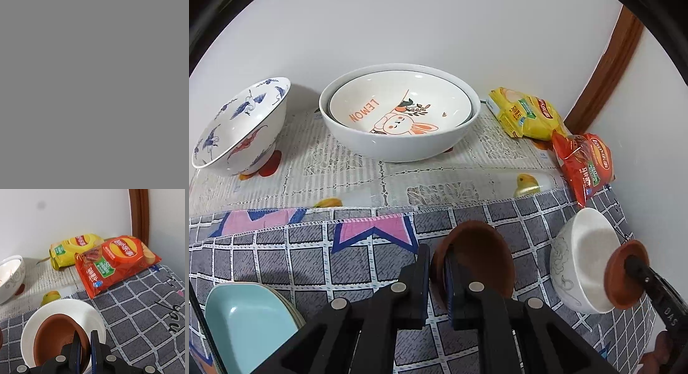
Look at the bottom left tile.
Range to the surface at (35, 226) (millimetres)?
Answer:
About 365 mm from the camera.
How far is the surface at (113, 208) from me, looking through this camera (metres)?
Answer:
The camera is 0.425 m from the surface at (113, 208).
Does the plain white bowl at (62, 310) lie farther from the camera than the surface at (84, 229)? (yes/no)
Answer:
No.
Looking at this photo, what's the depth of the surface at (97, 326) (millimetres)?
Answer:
159 mm or so.
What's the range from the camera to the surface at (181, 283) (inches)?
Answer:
Depth: 10.3 in.
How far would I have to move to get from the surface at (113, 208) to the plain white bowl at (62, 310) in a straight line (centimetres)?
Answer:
Roughly 42.4 cm.
